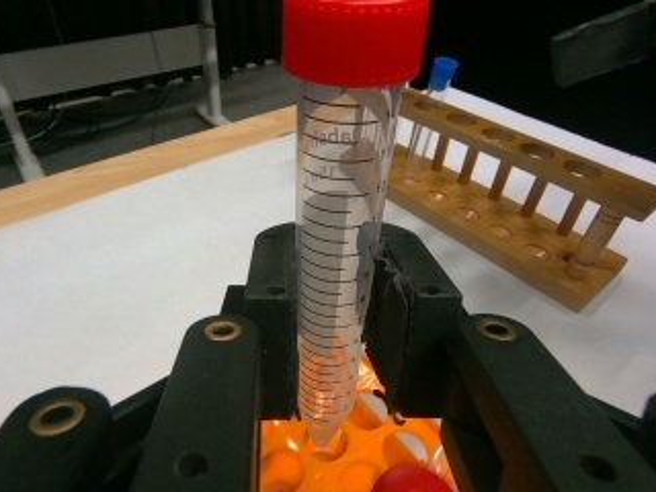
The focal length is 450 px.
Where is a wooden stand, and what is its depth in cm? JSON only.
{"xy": [564, 261], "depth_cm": 31.9}
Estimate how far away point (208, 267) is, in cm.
32.6
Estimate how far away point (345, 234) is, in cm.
7.4
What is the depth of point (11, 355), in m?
0.26
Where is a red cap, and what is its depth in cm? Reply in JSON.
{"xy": [353, 39], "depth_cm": 5.6}
